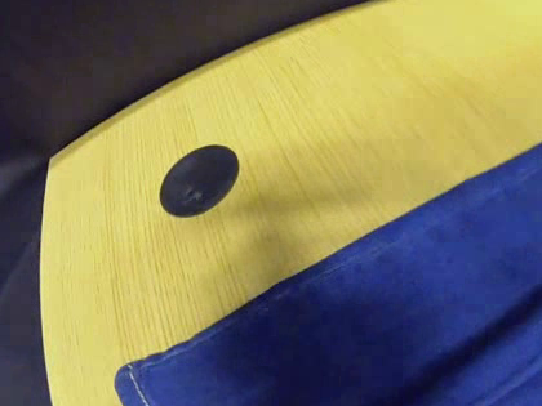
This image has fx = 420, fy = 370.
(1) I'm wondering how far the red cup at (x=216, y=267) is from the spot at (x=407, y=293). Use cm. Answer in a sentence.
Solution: No red cup in view, so I can't say.
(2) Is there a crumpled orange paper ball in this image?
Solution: no
